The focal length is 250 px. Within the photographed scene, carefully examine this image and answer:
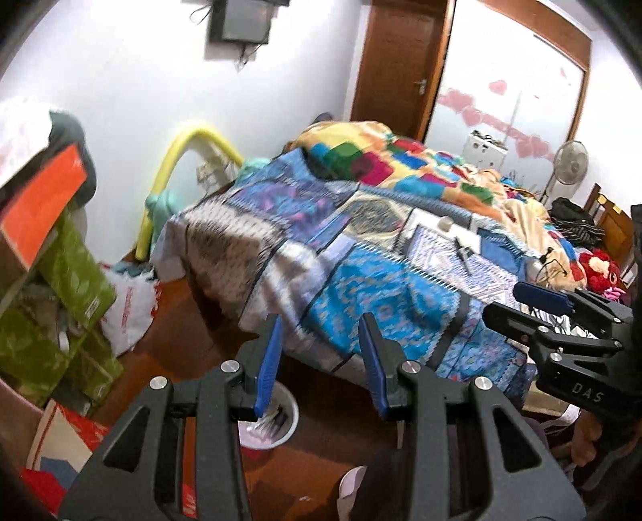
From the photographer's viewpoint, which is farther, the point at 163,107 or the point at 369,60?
the point at 369,60

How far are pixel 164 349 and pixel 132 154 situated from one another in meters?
0.758

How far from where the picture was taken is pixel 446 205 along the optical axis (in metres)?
0.694

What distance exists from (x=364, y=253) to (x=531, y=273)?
560 millimetres

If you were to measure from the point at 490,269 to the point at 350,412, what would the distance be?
569mm

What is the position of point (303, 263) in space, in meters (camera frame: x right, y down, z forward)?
(-0.031, 0.008, 0.427)

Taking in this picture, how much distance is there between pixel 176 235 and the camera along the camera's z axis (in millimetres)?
471

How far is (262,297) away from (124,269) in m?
0.814

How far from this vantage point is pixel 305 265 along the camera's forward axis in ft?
1.405

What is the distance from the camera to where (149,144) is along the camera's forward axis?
0.757 metres

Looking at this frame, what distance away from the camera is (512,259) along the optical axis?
55.0 centimetres

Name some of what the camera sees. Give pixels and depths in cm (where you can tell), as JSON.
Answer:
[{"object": "small white cylinder", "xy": [445, 224], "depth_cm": 58.6}, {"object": "red plush toy", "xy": [599, 267]}, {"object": "white plastic bag", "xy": [129, 304], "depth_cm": 62.8}, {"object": "white waste bin", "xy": [296, 409], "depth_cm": 47.7}, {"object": "fan", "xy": [569, 162]}, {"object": "patchwork cover", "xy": [361, 281], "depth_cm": 43.6}]

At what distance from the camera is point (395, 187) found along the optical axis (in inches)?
30.55

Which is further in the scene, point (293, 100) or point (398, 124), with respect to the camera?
point (398, 124)

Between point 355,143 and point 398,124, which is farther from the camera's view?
point 398,124

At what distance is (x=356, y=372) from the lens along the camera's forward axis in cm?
42.3

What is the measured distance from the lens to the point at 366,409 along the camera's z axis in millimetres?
652

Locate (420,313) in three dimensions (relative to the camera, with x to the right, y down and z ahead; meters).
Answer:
(0.180, 0.101, 0.416)
